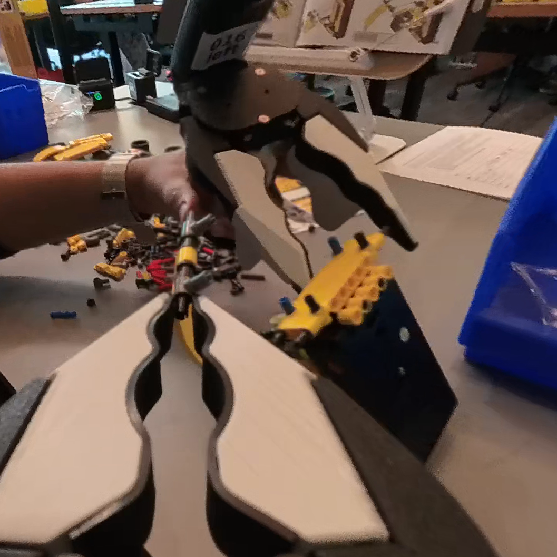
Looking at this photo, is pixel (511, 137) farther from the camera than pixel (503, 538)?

yes

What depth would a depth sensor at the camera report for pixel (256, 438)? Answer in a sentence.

From where the picture was taken, pixel (256, 438) is about 0.079 metres away.

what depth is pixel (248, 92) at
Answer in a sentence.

The camera's distance to pixel (248, 92) comes out to 0.286 metres.

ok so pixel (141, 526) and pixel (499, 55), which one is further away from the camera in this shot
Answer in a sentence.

Comparing pixel (499, 55) and pixel (141, 526), the more distant object is pixel (499, 55).

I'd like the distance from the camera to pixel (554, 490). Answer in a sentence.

Pixel (554, 490) has a depth from the camera of 0.255 metres.

